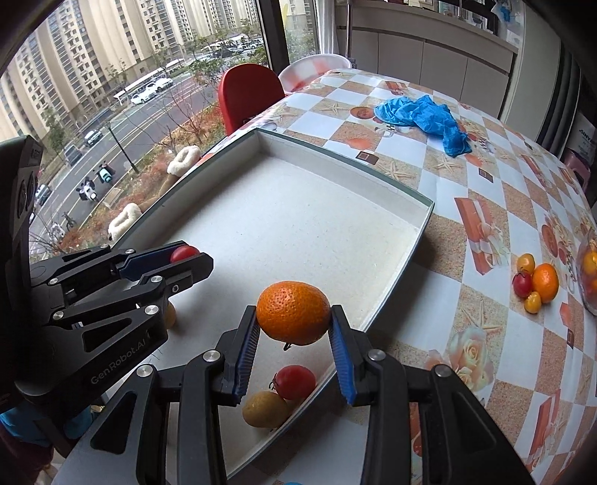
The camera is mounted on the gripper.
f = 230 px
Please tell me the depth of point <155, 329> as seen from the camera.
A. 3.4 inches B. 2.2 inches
A
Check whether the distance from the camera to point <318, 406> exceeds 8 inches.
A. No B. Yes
A
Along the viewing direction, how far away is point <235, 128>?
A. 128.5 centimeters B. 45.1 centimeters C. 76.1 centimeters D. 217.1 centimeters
C
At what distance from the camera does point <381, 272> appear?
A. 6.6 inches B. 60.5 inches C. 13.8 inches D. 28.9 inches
A
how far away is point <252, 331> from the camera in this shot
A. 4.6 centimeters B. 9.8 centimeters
B
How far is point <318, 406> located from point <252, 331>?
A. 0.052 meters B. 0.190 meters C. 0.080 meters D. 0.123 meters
C
